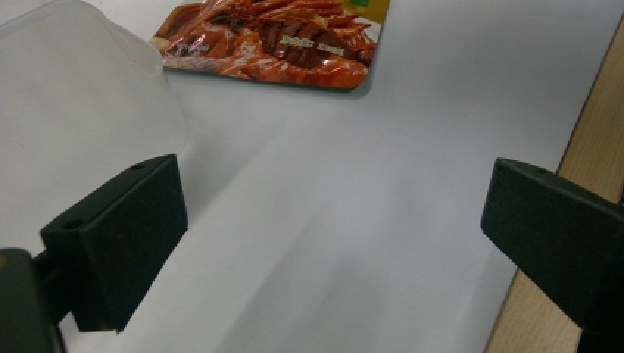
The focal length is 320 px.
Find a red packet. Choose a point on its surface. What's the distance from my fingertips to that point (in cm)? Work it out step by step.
Where the fingertips would meet: at (340, 182), depth ≈ 11.2 cm
Red packet: at (271, 38), depth ≈ 21.7 cm
Forward = object depth - fingertip depth = 21.7 - 11.2 = 10.5 cm
Right of the fingertips ≈ -3.8 cm
Down from the fingertips ≈ -9.6 cm
Straight-line distance = √(forward² + right² + down²) = √(10.5² + (-3.8)² + (-9.6)²) = 14.7 cm
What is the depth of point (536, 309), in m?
0.122
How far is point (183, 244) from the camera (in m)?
0.151
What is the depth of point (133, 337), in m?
0.130
